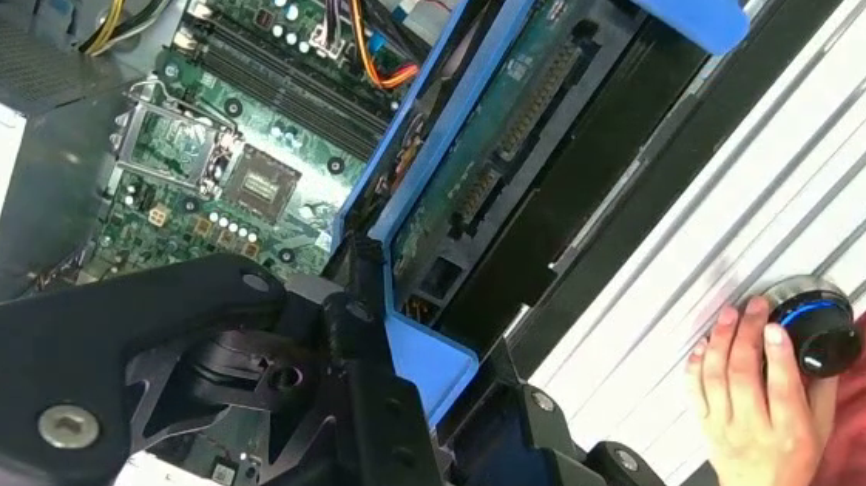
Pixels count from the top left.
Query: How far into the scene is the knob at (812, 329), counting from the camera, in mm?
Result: about 433 mm
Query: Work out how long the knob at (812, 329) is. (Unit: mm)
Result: about 76 mm
